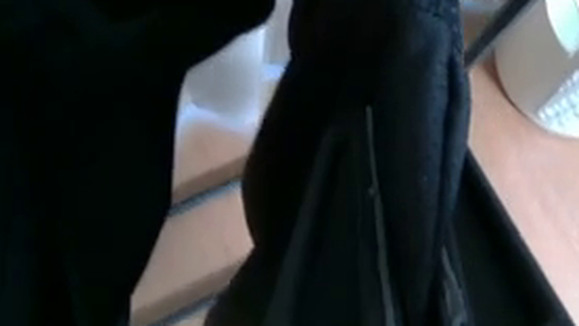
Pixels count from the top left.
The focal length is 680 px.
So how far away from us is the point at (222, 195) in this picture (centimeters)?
119.2 cm

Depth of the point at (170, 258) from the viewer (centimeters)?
115.6 cm

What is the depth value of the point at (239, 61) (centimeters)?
101.2 cm

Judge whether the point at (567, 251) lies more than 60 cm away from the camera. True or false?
true

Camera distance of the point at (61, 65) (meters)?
0.181 m

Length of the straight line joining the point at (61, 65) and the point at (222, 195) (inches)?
40.0 in

